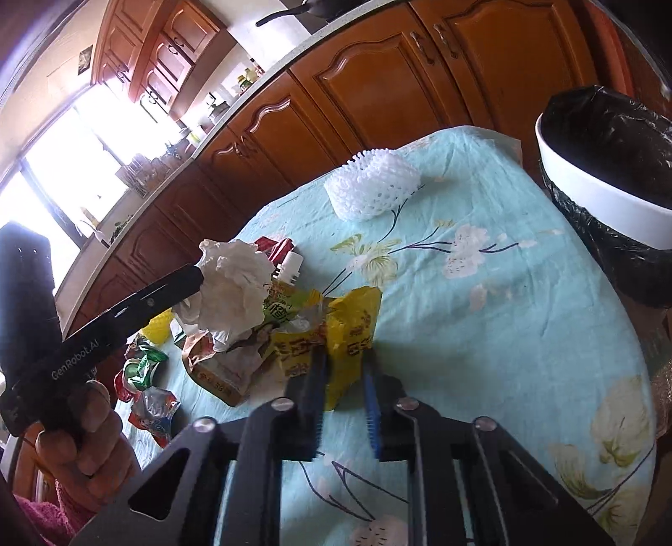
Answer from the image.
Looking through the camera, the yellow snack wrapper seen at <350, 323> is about 5 in away.
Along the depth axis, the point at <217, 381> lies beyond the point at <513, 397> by 4 in.
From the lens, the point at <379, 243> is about 8 in away.
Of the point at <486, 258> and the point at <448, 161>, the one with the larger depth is the point at <448, 161>.
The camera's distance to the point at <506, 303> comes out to 5 in.
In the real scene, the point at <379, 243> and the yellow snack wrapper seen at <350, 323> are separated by 4 in, point to point.
